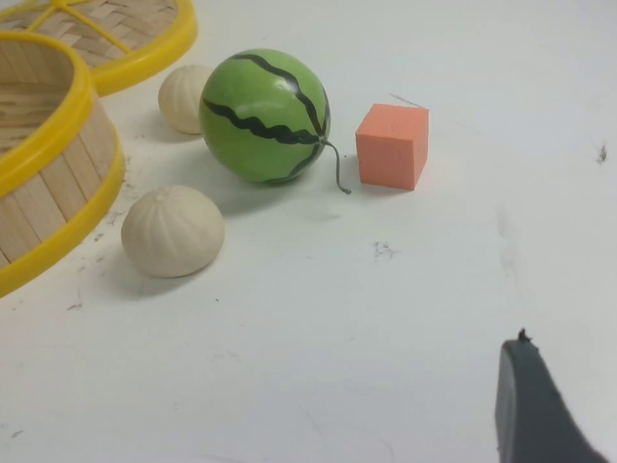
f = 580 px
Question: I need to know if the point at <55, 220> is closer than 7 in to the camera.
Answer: no

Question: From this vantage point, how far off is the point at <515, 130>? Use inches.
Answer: 14.6 in

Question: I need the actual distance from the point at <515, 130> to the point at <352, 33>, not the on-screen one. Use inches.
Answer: 7.7 in

